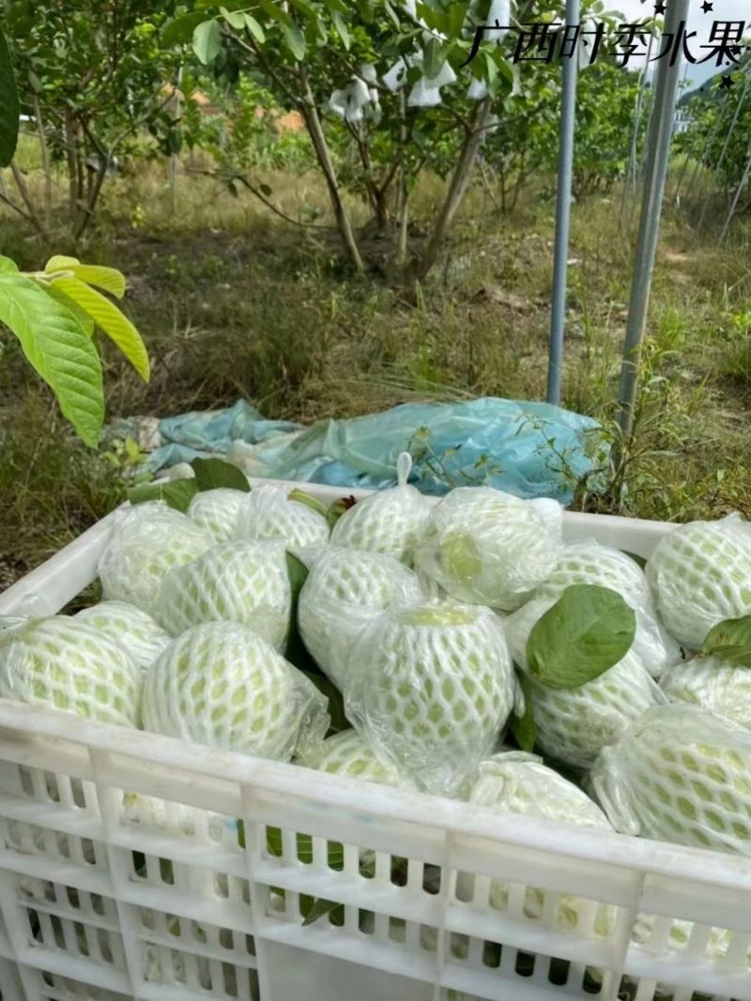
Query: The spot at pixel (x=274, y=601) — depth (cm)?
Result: Maybe 126.8 cm.
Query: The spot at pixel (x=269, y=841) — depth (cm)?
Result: Maybe 111.1 cm.
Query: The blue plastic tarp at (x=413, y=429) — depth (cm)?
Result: Maybe 212.9 cm.
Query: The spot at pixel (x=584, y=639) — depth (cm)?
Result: Maybe 118.3 cm.
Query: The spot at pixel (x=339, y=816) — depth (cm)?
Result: Maybe 107.2 cm.
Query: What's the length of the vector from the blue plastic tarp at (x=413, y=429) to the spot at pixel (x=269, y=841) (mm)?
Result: Estimated: 1118 mm.
